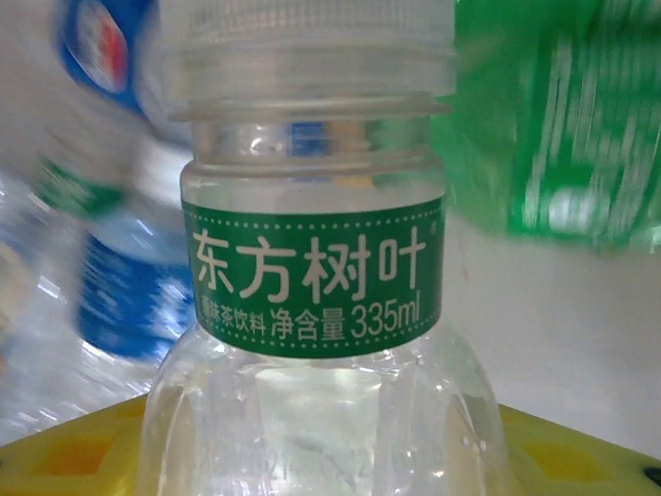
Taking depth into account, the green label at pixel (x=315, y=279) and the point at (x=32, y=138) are 0.220 meters apart.
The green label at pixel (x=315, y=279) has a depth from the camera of 0.068 meters.
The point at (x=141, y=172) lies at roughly 0.184 meters from the camera.
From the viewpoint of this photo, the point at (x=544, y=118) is 0.119 meters away.
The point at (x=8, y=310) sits 0.203 meters from the camera.
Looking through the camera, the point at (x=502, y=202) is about 0.132 meters away.
